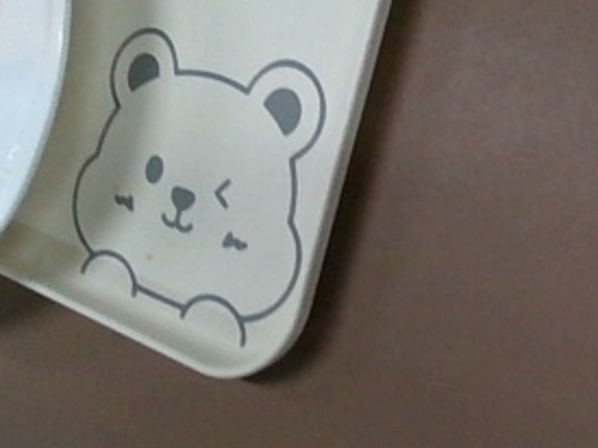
measured distance pixel 486,436 to pixel 88,292 (cm) = 17.4
lens-to-pixel 486,436 distance (cm) = 24.7
estimated 3D distance, pixel 420,83 to pixel 431,185 (cm) = 3.3
